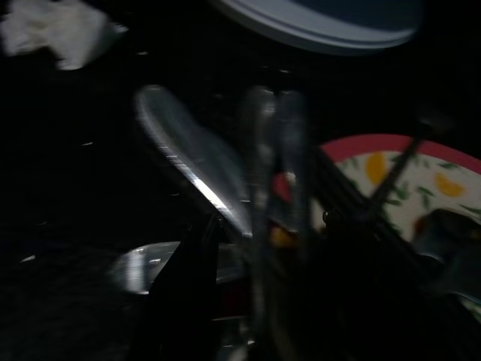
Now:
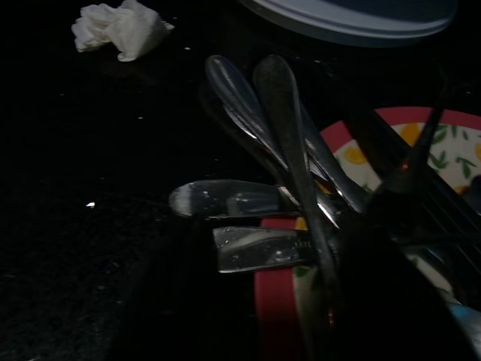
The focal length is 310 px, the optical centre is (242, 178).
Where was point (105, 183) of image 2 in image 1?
[46, 229]
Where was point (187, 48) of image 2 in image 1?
[142, 53]
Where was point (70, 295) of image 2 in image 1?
out of view
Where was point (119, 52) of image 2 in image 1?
[61, 58]
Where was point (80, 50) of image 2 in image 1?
[10, 53]
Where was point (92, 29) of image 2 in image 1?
[26, 29]
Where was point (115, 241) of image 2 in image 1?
[59, 303]
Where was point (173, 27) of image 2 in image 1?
[126, 29]
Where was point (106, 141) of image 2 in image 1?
[47, 175]
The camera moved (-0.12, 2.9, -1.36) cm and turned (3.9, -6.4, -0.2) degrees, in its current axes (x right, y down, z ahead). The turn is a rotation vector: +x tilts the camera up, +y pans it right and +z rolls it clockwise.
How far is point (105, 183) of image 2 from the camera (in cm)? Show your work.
Same point in image 1: (46, 229)
Lens distortion: small
With the camera's turn undone = (46, 229) rotated by (-3.9, 6.4, 0.2) degrees = (89, 247)
Shift in y = 247 − 183 = 64 px
Pixels from centre = 247 − 178 = 69 px
Depth = (focal length × move down − pixels from centre × move ahead) ÷ shift = (310 × 2.9 − 69 × (-1.36)) ÷ 64 = (899 − (-93.84)) ÷ 64 = 992.84 ÷ 64 = 15.5 cm
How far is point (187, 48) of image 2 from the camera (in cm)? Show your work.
Same point in image 1: (142, 53)
Lens distortion: small
With the camera's turn undone = (142, 53) rotated by (-3.9, 6.4, 0.2) degrees = (181, 80)
Shift in y = 80 − 48 = 32 px
Pixels from centre = 80 − 178 = -98 px
Depth = (focal length × move down − pixels from centre × move ahead) ÷ shift = (310 × 2.9 − (-98) × (-1.36)) ÷ 32 = (899 − 133.28) ÷ 32 = 765.72 ÷ 32 = 23.9 cm
